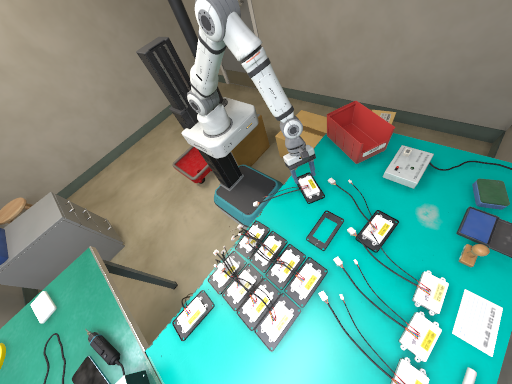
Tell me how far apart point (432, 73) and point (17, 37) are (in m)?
3.485

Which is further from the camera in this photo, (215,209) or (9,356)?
(215,209)

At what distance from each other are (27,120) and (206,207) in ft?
6.771

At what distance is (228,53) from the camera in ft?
8.737

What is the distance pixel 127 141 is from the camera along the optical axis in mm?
2786

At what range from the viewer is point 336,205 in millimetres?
783

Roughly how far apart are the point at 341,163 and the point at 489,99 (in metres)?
1.417

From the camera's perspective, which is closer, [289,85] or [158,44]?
[158,44]

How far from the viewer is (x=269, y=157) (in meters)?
2.049

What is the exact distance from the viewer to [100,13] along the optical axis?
2082mm

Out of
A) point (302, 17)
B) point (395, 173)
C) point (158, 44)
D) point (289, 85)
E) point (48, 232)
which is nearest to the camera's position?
point (395, 173)

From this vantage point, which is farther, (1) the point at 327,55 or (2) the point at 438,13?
(1) the point at 327,55

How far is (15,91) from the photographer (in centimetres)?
189.7

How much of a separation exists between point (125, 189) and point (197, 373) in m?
2.304

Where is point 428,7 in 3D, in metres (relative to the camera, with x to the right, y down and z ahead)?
(1.078, -1.153, 1.241)

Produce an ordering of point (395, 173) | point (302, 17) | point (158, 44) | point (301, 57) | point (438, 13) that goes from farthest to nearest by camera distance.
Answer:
point (301, 57) → point (302, 17) → point (438, 13) → point (158, 44) → point (395, 173)

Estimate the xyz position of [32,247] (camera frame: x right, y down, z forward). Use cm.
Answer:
(-154.3, 38.3, 137.1)

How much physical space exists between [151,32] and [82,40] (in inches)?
29.86

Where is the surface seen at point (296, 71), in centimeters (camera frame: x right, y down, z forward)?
(44.6, -132.7, 218.7)

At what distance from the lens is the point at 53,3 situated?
6.035 feet

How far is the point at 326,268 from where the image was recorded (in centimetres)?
67.0

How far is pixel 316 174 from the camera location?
886 millimetres

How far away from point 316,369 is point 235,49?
904 mm
